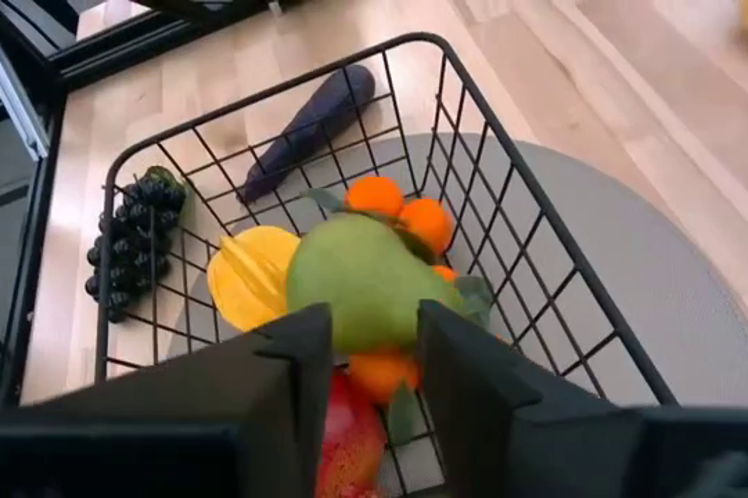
**Would a 8.9 inches advance of the TCP along its approach vector fall short of the eggplant at (274,159)?**
yep

**Say whether the arm needs to shift left or right to align with the eggplant at (274,159).**
left

**Check whether the green pear sits less than 1.7 inches away from the jaw tips.**
nope

